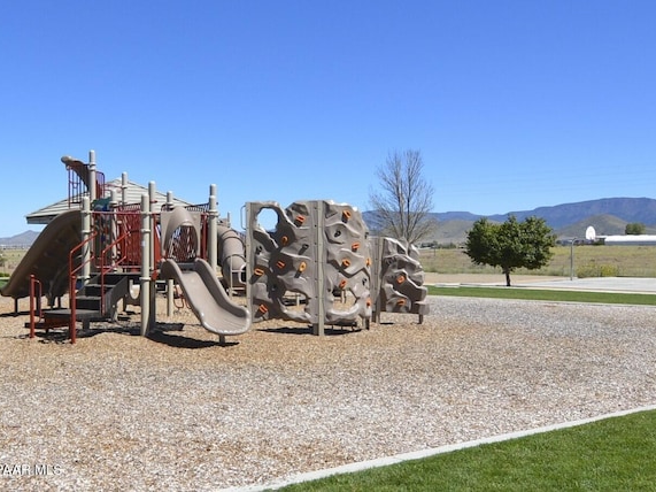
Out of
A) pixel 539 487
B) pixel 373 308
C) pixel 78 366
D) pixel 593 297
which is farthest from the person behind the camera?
pixel 593 297

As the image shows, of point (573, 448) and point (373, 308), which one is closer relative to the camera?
point (573, 448)

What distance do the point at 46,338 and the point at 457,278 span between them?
34773 millimetres

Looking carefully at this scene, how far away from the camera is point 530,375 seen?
32.2 ft

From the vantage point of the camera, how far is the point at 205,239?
45.9 feet

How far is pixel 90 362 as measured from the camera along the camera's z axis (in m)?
10.1

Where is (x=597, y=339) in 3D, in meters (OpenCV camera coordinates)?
(5.15, 1.79, 13.66)

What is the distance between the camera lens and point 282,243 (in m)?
13.4

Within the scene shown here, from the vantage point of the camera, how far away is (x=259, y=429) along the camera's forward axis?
22.1 feet

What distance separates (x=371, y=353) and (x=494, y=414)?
13.6 feet

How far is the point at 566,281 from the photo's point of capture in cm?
4161

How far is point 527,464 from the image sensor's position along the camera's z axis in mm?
5490

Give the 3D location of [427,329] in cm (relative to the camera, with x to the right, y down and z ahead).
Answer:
(208, 174, 1485)

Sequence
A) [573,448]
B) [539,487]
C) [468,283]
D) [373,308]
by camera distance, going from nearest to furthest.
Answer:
[539,487] → [573,448] → [373,308] → [468,283]

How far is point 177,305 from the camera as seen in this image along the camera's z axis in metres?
20.0

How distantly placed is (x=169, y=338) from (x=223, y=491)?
797 centimetres

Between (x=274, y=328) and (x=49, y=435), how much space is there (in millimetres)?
8464

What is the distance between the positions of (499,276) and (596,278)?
250 inches

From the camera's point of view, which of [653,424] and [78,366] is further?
[78,366]

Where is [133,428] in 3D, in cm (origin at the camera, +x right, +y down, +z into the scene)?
(-183, 172, 667)

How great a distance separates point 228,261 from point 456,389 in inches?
510

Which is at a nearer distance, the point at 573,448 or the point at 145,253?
the point at 573,448

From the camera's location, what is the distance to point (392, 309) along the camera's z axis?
15537mm
